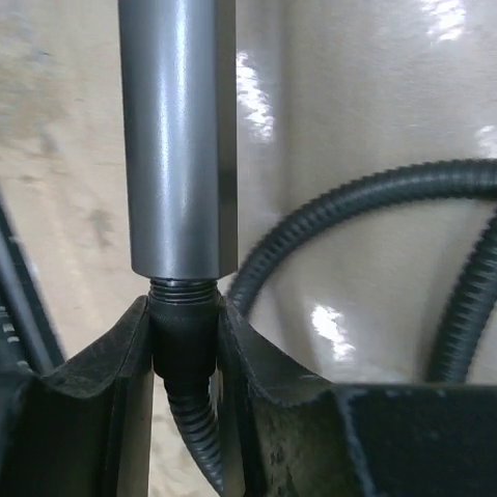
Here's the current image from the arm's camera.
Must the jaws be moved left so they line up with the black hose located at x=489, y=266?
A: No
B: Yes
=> A: No
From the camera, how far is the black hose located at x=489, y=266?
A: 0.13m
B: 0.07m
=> A: 0.13m
